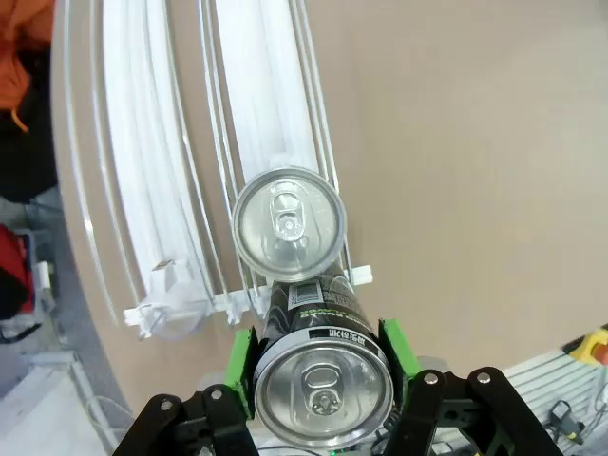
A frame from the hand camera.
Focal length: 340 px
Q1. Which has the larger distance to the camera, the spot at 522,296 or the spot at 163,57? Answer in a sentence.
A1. The spot at 522,296 is more distant.

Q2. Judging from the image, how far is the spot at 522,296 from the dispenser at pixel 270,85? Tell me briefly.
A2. 0.36 m

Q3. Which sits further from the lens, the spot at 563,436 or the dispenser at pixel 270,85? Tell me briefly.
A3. The spot at 563,436.

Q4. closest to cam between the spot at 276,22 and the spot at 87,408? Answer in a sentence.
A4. Pretty sure it's the spot at 276,22.

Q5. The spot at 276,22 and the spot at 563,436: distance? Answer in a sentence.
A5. The distance is about 0.99 m.

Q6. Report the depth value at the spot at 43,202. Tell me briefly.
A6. 1.15 m.

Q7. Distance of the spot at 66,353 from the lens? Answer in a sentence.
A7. I'd say 1.27 m.

